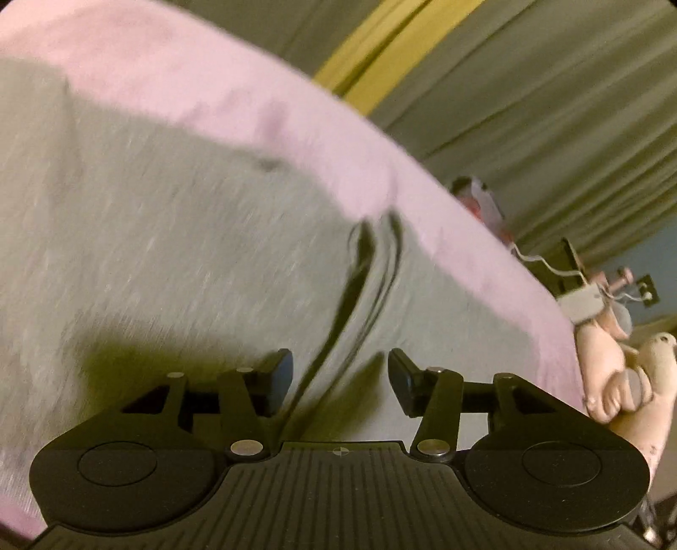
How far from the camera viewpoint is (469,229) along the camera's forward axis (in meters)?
0.428

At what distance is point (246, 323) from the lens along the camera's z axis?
0.551ft

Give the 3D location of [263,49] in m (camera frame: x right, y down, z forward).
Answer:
(-0.240, -0.741, 0.800)

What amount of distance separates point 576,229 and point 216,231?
58.46 inches

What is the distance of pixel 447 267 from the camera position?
333 millimetres

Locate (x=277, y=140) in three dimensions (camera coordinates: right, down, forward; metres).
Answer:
(-0.054, -0.123, 0.258)

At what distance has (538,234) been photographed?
1190mm

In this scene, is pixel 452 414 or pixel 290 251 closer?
pixel 452 414

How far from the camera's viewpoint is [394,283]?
201mm

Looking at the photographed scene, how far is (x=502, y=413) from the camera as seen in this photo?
72mm

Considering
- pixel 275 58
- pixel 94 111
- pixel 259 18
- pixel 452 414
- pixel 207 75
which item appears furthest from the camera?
pixel 275 58

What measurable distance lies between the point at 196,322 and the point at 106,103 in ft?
0.623

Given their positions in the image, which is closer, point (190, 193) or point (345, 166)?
point (190, 193)

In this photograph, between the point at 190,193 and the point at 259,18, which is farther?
the point at 259,18

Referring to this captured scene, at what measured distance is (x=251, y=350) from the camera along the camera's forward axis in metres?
0.164

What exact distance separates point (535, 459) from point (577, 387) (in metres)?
0.652

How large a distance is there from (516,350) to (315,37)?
0.976 m

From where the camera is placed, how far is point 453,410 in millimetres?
76

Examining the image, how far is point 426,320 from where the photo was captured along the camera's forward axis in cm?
21.8

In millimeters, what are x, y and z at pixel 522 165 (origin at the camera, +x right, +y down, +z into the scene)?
(707, -432, 998)

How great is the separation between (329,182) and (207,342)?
0.181 m

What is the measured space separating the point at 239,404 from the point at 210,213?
0.124 m

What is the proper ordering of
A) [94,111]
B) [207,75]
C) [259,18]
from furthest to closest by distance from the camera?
1. [259,18]
2. [207,75]
3. [94,111]
